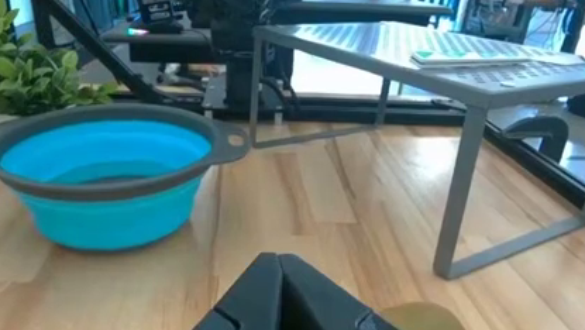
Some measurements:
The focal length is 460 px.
farther from camera: the surface at (530,209) or the surface at (157,299)? Answer: surface at (530,209)
From where this photo was taken, how far away is the surface at (470,117), in millimetres? No need to be exact. Answer: 337
What distance separates the surface at (326,112) from the camera, in millimetres? No need to be exact. Answer: 729
